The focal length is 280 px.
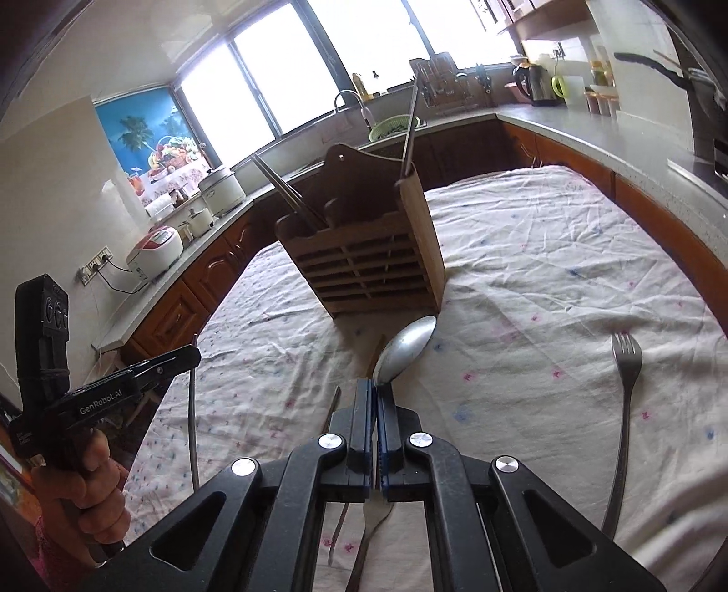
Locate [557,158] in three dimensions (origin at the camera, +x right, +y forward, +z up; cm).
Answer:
(52.5, 56.4, 43.2)

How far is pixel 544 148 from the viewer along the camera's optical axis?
62.4 centimetres

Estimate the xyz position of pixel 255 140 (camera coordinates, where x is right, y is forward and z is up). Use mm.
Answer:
(-953, 1881, 1443)

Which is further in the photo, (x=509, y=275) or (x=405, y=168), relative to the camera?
(x=509, y=275)

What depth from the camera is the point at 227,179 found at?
4.943ft

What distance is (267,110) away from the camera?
1686mm

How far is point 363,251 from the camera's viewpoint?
0.865 feet

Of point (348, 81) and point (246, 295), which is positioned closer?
point (246, 295)

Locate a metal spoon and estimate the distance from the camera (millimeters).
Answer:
(405, 349), 108 millimeters

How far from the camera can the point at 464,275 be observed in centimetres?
31.0

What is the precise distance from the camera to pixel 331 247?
27.2 cm

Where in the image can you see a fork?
(624, 410)

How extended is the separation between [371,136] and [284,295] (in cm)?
137.4

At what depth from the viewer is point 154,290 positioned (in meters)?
0.930

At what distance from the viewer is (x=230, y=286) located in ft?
4.199

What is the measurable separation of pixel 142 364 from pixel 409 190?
254 millimetres

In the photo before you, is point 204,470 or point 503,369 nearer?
point 503,369

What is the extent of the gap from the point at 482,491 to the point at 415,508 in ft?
0.411

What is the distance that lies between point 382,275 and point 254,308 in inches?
11.36
